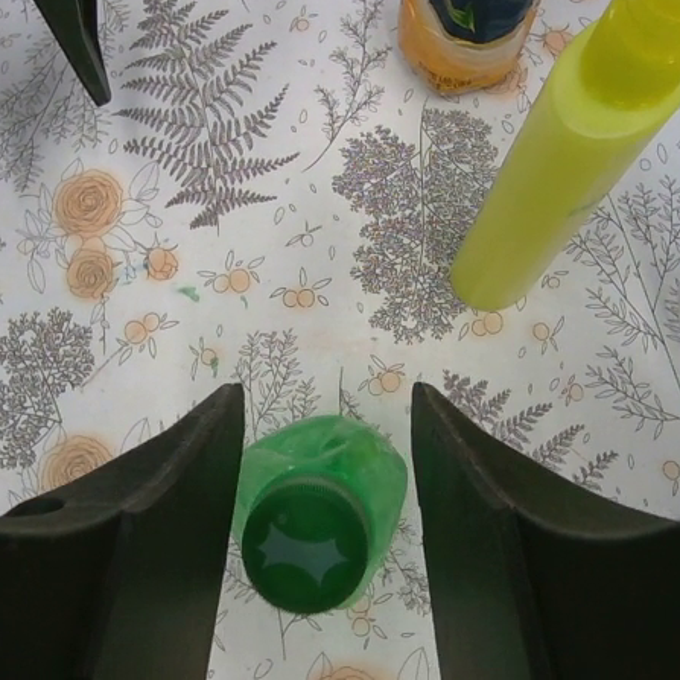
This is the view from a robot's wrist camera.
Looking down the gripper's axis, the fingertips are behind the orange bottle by 19.3 cm.
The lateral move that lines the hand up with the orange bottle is 6.1 cm right.
